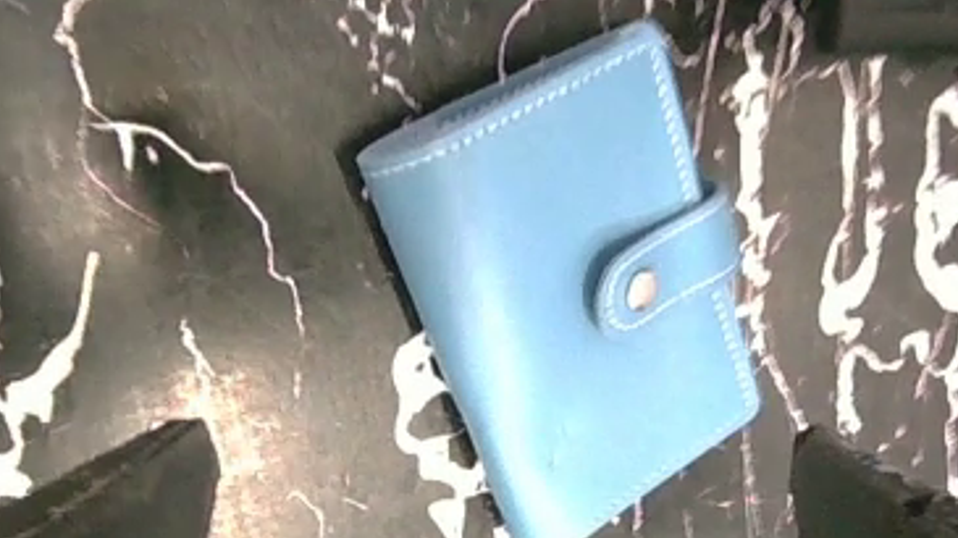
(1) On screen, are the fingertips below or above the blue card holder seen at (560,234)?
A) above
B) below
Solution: B) below
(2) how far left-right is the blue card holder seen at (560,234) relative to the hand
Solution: 0.013 m right
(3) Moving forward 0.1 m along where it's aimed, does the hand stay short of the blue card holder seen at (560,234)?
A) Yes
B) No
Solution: B) No
